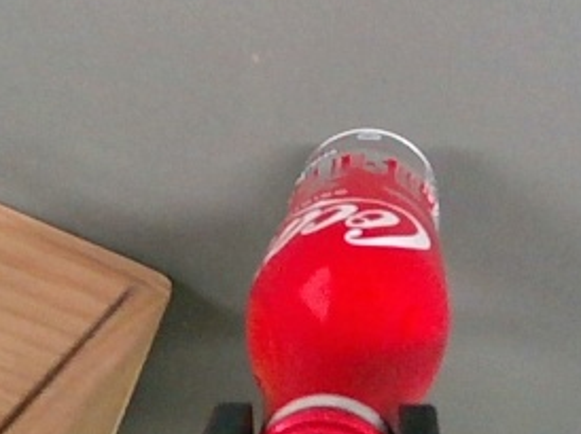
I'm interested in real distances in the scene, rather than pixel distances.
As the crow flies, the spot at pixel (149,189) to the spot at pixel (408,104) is 0.123 m.
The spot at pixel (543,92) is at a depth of 0.342 m.
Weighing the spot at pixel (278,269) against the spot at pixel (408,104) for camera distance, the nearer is the spot at pixel (278,269).
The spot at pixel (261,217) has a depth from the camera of 0.375 m.
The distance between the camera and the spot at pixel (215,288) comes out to 0.389 m.
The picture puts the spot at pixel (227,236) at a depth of 0.380 m.
